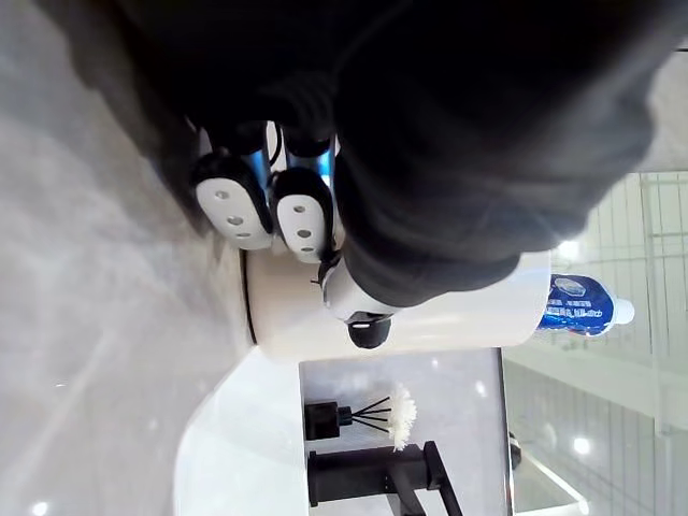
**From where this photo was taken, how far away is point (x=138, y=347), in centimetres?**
9

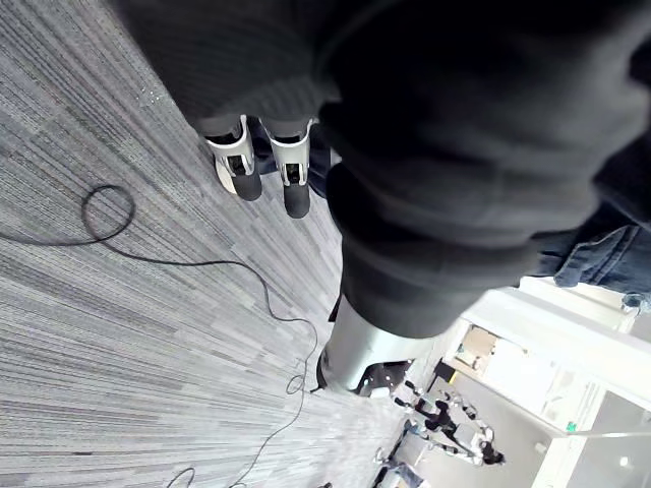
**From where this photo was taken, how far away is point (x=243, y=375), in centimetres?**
109

